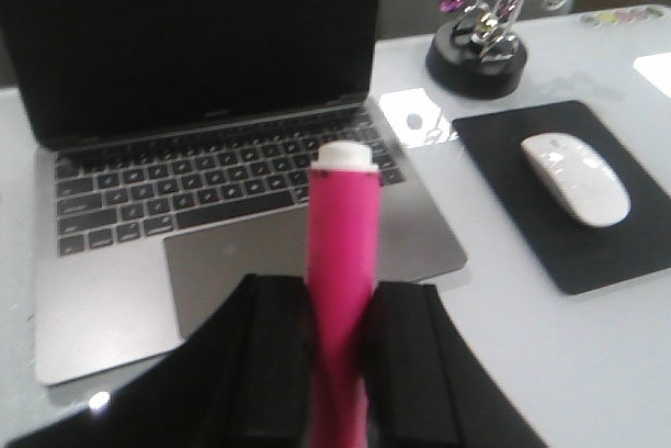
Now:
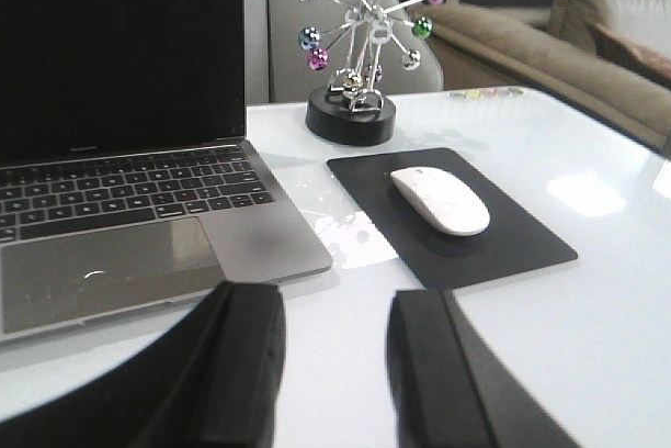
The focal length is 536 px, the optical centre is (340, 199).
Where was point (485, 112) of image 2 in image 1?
[619, 45]
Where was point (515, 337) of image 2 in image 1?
[650, 351]
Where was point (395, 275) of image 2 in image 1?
[529, 271]
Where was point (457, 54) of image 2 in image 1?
out of view
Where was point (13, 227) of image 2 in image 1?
[169, 214]
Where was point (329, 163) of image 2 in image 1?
[454, 123]
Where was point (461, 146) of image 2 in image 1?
[592, 97]
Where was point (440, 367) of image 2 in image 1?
on the gripper
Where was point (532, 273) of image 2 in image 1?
[668, 272]
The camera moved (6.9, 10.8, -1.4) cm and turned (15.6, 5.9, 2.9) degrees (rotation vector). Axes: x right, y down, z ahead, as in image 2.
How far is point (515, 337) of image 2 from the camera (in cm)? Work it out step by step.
Match in image 1: (650, 351)
Lens distortion: small
With the camera's turn undone = (650, 351) rotated by (-15.6, -5.9, -2.9) degrees = (622, 496)
Disparity in y = 496 - 337 = 159 px
Pixels from centre = 496 - 199 = 297 px
Depth = (focal length * move down - pixels from centre * move ahead) / disparity = (536 * 10.8 - 297 * (-1.4)) / 159 = (5788.8 - (-415.8)) / 159 = 6204.6 / 159 = 39.0 cm
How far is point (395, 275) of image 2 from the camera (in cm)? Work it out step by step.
Match in image 1: (529, 271)
Lens distortion: small
With the camera's turn undone = (529, 271) rotated by (-15.6, -5.9, -2.9) degrees = (487, 415)
Disparity in y = 415 - 275 = 140 px
Pixels from centre = 415 - 199 = 216 px
Depth = (focal length * move down - pixels from centre * move ahead) / disparity = (536 * 10.8 - 216 * (-1.4)) / 140 = (5788.8 - (-302.4)) / 140 = 6091.2 / 140 = 43.5 cm
